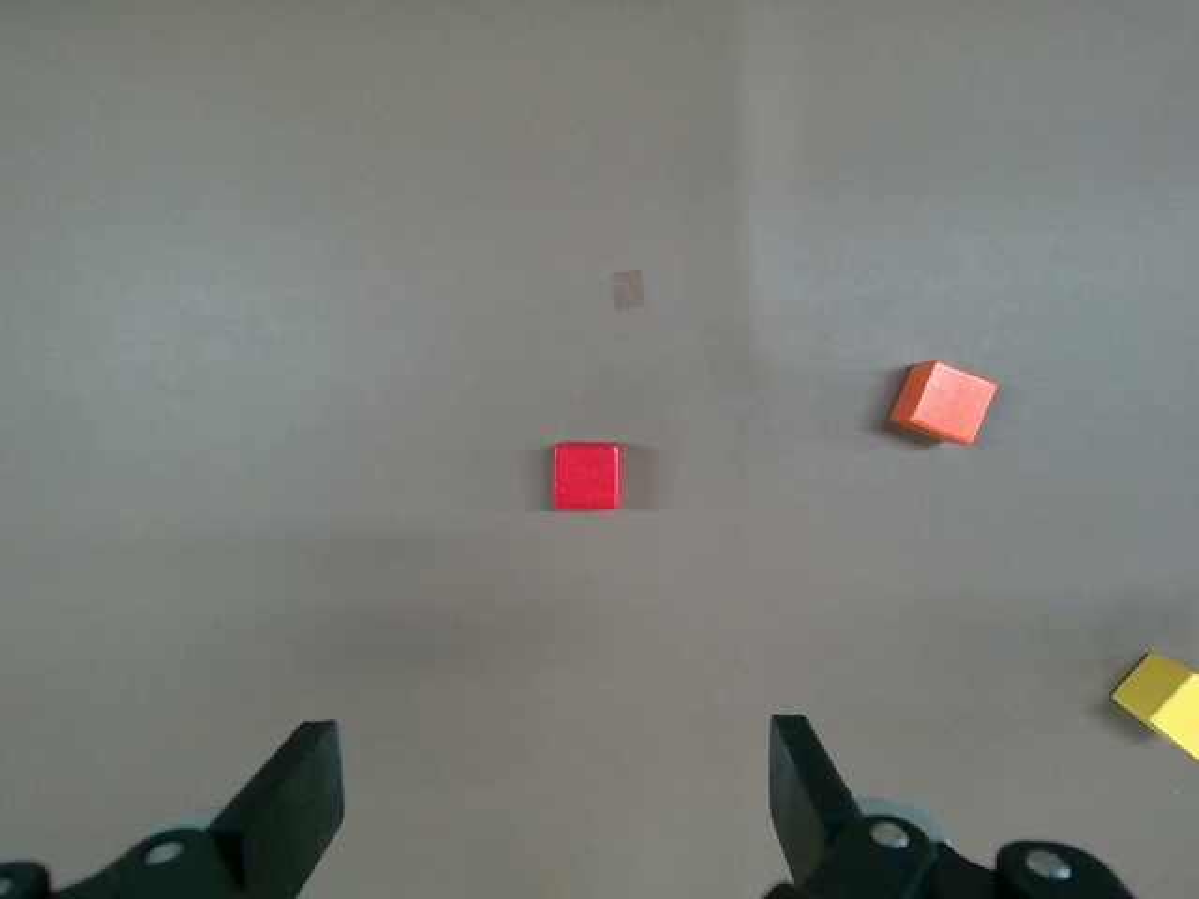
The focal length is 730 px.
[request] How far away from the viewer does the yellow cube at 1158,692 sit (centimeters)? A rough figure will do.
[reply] Its depth is about 55 cm.
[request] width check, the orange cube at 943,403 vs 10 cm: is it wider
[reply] no
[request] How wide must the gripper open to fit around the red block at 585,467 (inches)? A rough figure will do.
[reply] I'd say 2 in.
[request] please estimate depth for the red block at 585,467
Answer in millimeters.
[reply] Roughly 551 mm.
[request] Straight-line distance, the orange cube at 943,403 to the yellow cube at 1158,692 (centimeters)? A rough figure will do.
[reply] They're about 28 cm apart.
